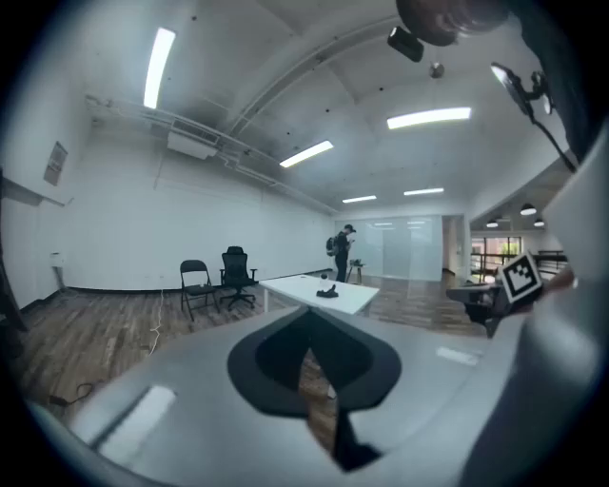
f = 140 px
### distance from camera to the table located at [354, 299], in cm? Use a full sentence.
In camera coordinates, the table located at [354, 299] has a depth of 87.7cm.

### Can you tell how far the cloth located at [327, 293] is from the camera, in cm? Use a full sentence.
Seen from the camera, the cloth located at [327, 293] lies at a depth of 90.8cm.

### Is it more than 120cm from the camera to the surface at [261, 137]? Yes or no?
Yes.

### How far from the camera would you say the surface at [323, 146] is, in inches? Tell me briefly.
The camera is separated from the surface at [323, 146] by 82.1in.

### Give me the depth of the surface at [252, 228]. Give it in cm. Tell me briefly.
From the lens, the surface at [252, 228] is about 347.6cm away.

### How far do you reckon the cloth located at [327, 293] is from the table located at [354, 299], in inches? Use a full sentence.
The direct distance between the cloth located at [327, 293] and the table located at [354, 299] works out to 7.2in.

